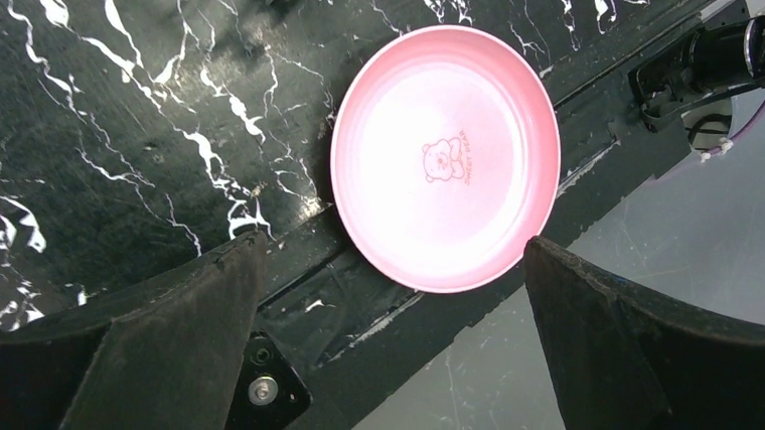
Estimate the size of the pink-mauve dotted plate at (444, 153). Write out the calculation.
Physical span ≈ 19.8 cm
Edge pixels: (445, 25), (445, 292)
Apparent span = 292 − 25 = 267 px
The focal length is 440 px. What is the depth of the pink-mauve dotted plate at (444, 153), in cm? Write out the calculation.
Depth = focal length × physical span / apparent span = 440 × 19.8 / 267 = 32.6 cm
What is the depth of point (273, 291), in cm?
30.9
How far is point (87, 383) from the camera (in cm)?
6.5
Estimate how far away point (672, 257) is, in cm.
47.5
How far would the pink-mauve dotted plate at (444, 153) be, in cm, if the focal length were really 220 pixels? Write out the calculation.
Depth = focal length × physical span / apparent span = 220 × 19.8 / 267 = 16.3 cm
